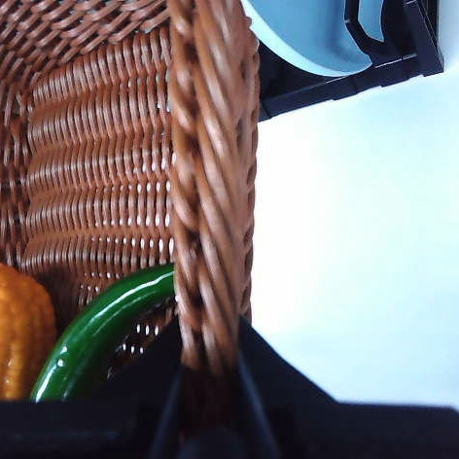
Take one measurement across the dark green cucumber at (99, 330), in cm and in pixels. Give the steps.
True size ≈ 1.7 cm
Edge pixels: (80, 313), (118, 346)
Apparent size = √((118 - 80)² + (346 - 313)²) = 50 px
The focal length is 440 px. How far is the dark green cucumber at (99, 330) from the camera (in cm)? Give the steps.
Distance from the camera = focal length × true size / apparent size = 440 × 1.7 / 50 = 15.0 cm
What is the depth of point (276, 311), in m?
0.387
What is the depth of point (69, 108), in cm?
21.5
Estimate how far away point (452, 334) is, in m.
0.295
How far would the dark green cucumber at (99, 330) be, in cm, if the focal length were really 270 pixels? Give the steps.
Distance from the camera = focal length × true size / apparent size = 270 × 1.7 / 50 = 9.2 cm
